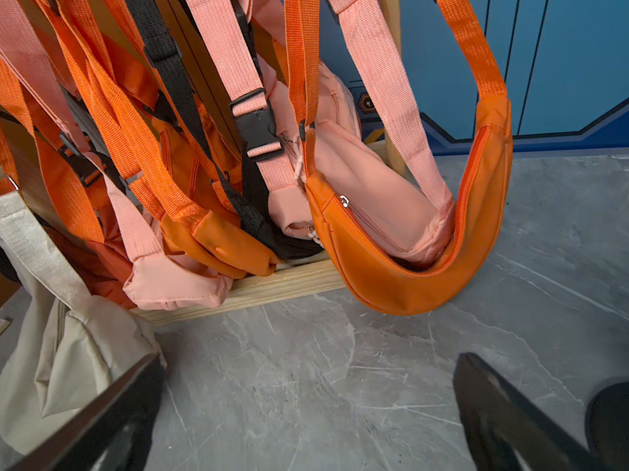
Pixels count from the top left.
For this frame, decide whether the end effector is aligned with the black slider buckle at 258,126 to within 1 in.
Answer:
Nope.
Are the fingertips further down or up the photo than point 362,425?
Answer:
The fingertips are further up in the photo.
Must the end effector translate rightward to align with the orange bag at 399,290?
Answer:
Yep.
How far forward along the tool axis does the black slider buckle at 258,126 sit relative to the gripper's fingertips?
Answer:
About 10.1 in along the axis.
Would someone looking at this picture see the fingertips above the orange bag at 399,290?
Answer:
Nope.
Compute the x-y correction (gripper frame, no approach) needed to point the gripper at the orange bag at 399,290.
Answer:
Go 3.8 in to the right and 5.6 in down.
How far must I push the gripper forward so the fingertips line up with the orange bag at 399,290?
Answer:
Roughly 7.5 in ahead of the tips.
